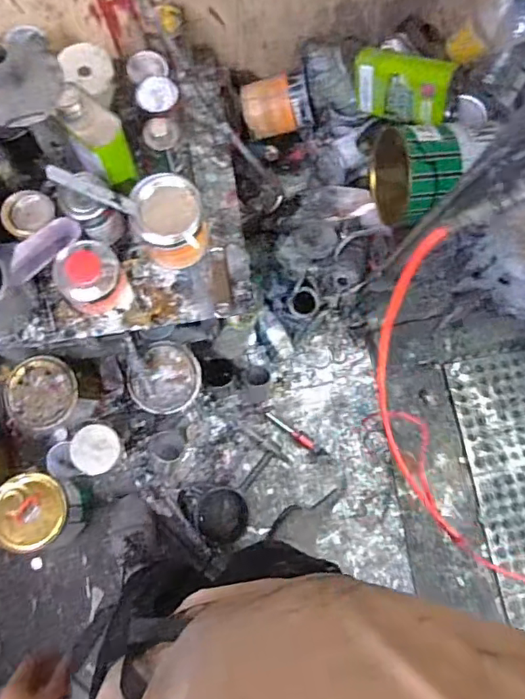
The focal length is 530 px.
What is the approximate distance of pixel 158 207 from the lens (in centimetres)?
76.5

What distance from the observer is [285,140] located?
1137 mm

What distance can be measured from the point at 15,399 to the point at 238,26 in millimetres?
896

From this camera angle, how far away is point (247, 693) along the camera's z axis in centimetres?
31.6

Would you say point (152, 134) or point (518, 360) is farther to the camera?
point (518, 360)

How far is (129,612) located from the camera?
122.9 cm

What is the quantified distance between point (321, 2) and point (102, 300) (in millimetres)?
648

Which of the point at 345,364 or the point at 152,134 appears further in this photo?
the point at 345,364

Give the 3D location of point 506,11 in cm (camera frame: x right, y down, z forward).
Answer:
(43.7, -60.6, 95.1)

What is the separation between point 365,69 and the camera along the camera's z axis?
0.934 m

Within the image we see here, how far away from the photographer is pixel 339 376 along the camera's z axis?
4.710 ft

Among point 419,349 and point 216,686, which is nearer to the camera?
point 216,686

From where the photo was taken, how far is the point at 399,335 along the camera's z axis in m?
1.420

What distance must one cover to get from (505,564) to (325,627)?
3.945 ft

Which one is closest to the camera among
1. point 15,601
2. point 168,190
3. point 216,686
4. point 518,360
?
point 216,686

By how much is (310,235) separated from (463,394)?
2.093ft

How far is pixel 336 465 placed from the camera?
139.9 centimetres

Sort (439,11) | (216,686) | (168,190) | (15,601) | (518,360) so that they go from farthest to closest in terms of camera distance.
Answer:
(518,360) > (15,601) > (439,11) > (168,190) > (216,686)

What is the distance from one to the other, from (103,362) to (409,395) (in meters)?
0.824

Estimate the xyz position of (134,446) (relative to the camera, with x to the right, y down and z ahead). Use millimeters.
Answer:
(-333, 252, 1378)

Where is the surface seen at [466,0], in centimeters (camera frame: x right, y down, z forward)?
(37.3, -63.9, 97.0)

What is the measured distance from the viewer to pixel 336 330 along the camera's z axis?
1431 mm

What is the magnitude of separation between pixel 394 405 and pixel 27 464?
987 mm
